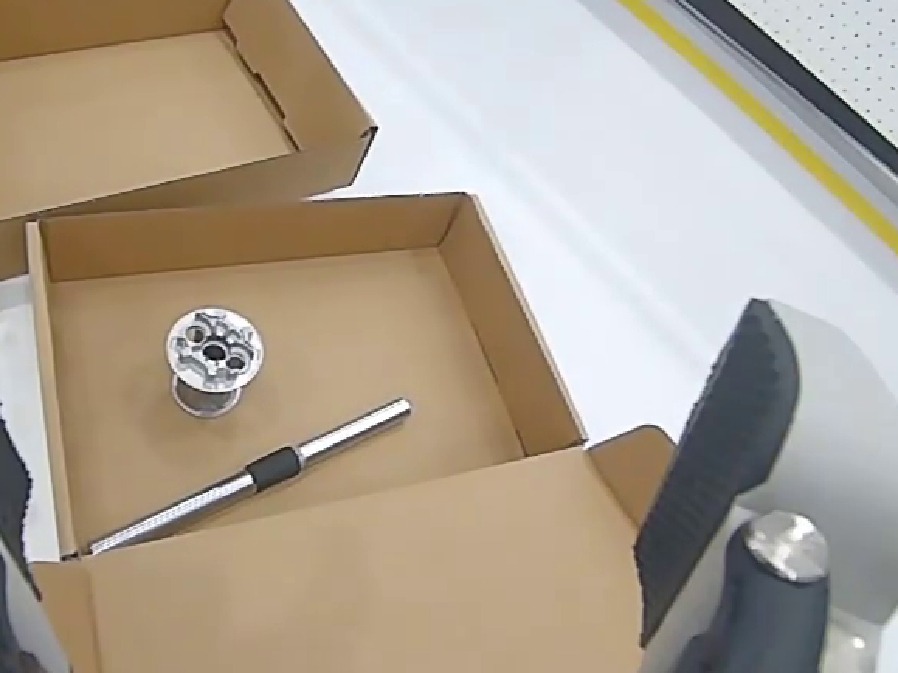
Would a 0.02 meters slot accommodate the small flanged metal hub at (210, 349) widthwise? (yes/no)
No.
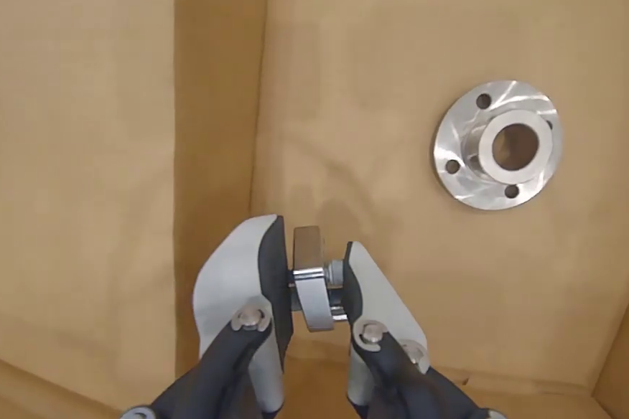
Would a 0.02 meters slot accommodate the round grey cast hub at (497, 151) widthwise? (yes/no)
No.
